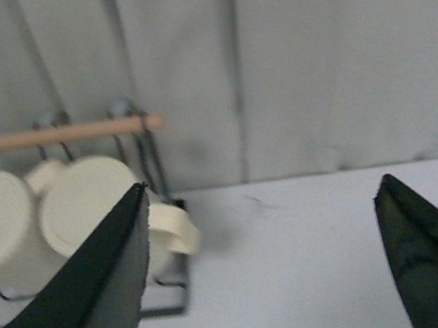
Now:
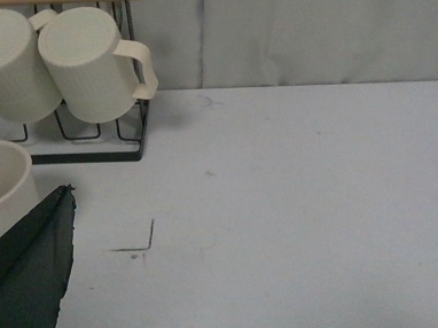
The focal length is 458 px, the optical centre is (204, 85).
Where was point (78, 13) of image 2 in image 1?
[87, 168]
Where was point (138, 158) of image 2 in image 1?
[183, 312]
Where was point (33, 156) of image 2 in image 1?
hidden
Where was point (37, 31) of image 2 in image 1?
[38, 198]
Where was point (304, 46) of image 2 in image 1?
[370, 130]
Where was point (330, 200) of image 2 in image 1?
out of view
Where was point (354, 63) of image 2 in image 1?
[434, 139]
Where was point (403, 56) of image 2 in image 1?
out of view
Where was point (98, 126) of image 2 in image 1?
hidden
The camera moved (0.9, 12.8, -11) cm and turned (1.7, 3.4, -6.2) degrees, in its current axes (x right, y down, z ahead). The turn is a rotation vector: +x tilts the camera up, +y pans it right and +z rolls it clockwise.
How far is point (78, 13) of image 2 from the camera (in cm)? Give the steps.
In image 1: (87, 168)
Lens distortion: small
Corrected for the turn = (87, 168) rotated by (-1.7, -3.4, 6.2) degrees = (48, 169)
Parallax in y = 169 - 13 = 156 px
Pixels from centre = 169 - 85 = 84 px
Depth = (focal length * move down - pixels from centre * move ahead) / parallax = (458 * 12.8 - 84 * (-11)) / 156 = (5862.4 - (-924)) / 156 = 6786.4 / 156 = 43.5 cm
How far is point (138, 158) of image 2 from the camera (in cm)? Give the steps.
In image 1: (183, 312)
Lens distortion: small
Corrected for the turn = (183, 312) rotated by (-1.7, -3.4, 6.2) degrees = (129, 325)
Parallax in y = 325 - 158 = 167 px
Pixels from centre = 325 - 85 = 240 px
Depth = (focal length * move down - pixels from centre * move ahead) / parallax = (458 * 12.8 - 240 * (-11)) / 167 = (5862.4 - (-2640)) / 167 = 8502.4 / 167 = 50.9 cm
